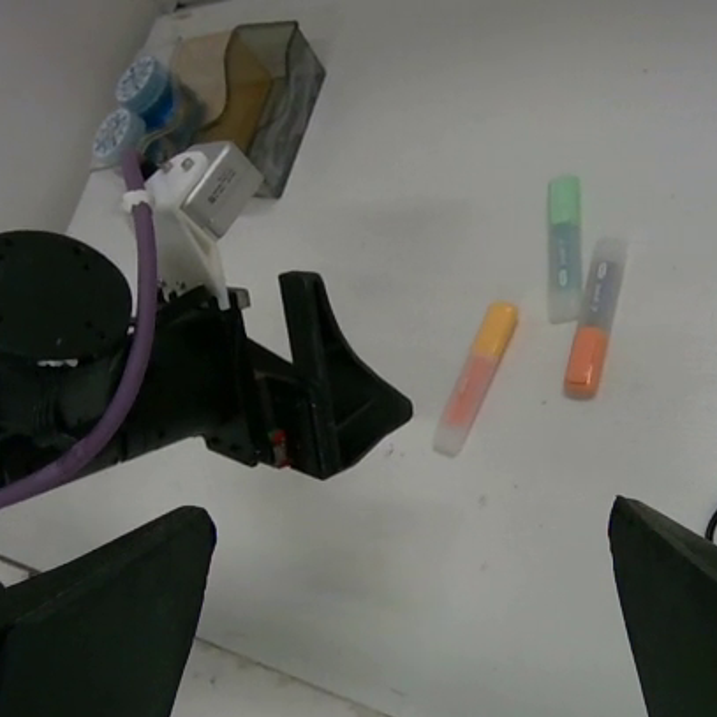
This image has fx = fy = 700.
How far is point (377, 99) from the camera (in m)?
0.669
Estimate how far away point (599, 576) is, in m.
0.446
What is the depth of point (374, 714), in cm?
48.3
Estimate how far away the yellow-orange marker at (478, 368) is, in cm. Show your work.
True size ≈ 12.1 cm
Endpoints: (442, 451), (508, 303)
Size in the image = sqrt((508 - 442)^2 + (451 - 303)^2) = 162 px
Depth = focal length * true size / size in the image = 700 * 12.1 / 162 = 52.3 cm
